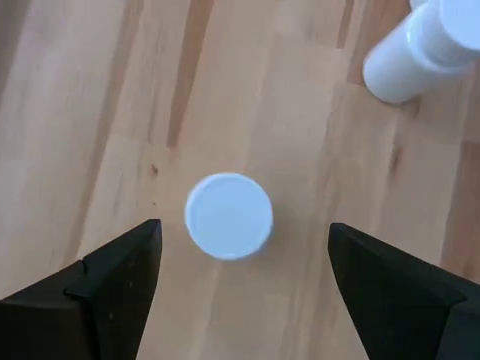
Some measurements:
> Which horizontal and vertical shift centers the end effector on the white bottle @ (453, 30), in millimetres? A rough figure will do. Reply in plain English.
91 millimetres to the right and 70 millimetres up, then it's aligned.
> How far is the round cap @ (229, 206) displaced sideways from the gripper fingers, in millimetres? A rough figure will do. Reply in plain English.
7 millimetres to the left, approximately.
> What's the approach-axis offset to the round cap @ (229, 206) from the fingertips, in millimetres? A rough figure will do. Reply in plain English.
About 24 millimetres.
